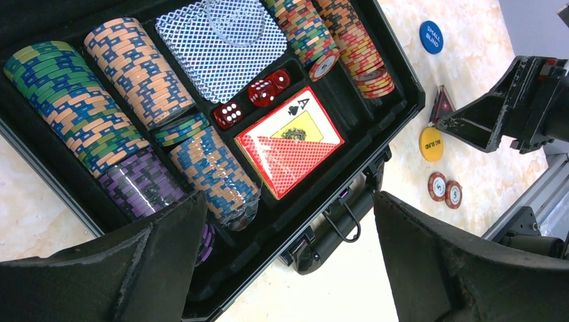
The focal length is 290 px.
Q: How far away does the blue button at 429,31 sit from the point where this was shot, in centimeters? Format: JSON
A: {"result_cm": 41.5}
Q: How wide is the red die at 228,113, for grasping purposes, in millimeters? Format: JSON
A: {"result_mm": 22}
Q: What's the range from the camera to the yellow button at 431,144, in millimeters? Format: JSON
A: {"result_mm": 393}
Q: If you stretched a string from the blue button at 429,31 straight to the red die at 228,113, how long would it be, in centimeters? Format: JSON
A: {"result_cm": 34.2}
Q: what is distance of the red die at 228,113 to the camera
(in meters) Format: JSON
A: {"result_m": 0.237}
